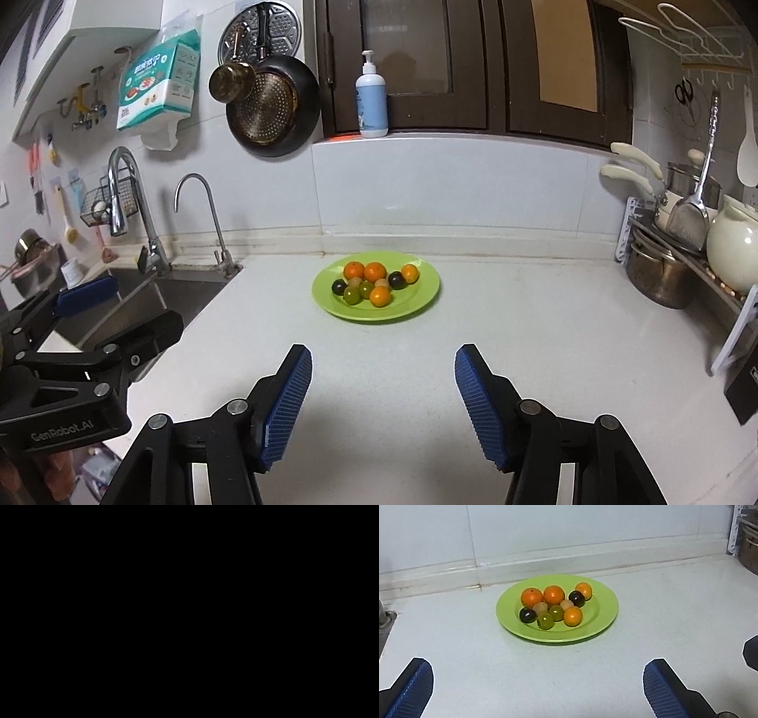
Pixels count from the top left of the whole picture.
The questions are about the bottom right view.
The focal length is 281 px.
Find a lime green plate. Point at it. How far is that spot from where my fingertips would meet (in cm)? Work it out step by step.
Where the fingertips would meet: pixel (537, 657), depth: about 13.1 cm
Lime green plate: pixel (601, 614), depth: about 45.9 cm
Ahead = object depth - fingertip depth = 45.9 - 13.1 = 32.8 cm
Right of the fingertips: about 10.7 cm
Down from the fingertips: about 1.6 cm
Straight-line distance = sqrt(ahead^2 + right^2 + down^2) = sqrt(32.8^2 + 10.7^2 + 1.6^2) = 34.5 cm
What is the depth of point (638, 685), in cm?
33.4
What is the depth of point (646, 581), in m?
0.578
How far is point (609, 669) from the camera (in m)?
0.366
